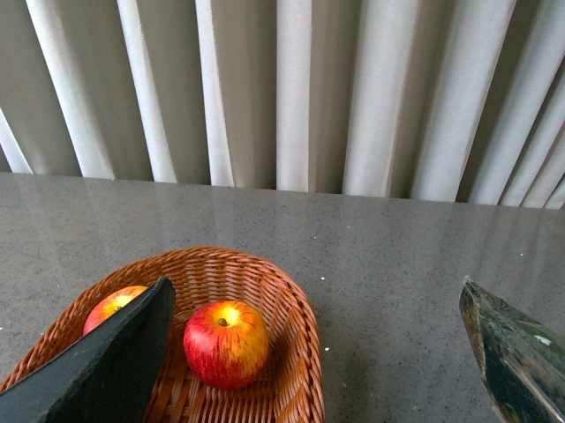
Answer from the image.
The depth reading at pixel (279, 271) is 37.0 cm.
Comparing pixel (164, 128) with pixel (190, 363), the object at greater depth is pixel (164, 128).
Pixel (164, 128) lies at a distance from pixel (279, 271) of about 40.7 cm.
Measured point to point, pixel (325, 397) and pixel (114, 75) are 63.2 cm apart.
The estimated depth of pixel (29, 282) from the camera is 47.0 cm.
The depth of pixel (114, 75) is 63.8 cm.
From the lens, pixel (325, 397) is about 33.1 cm away.
